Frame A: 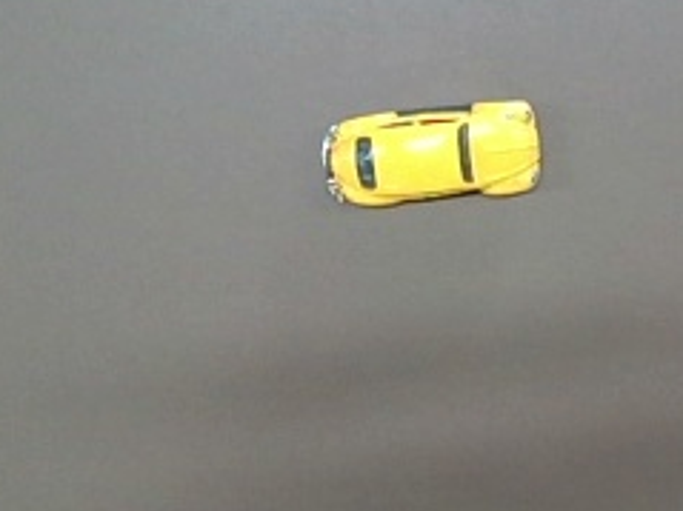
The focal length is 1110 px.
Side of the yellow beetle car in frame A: right.
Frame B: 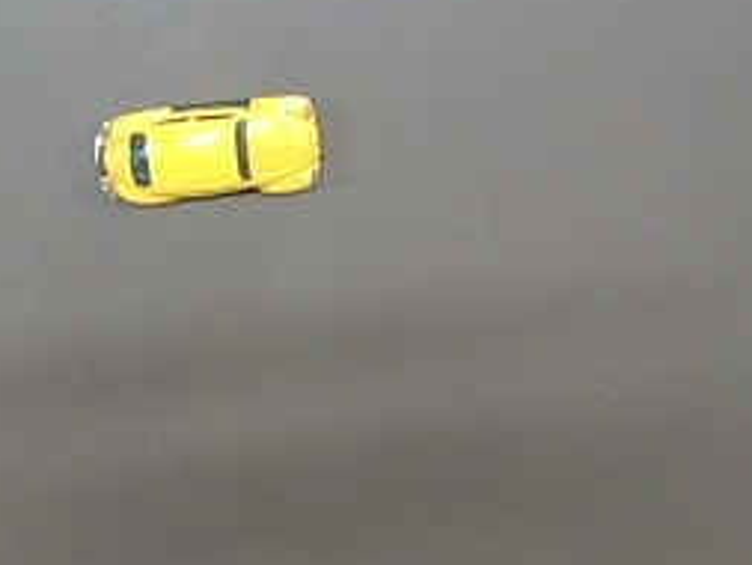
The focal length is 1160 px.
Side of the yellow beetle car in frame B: left.
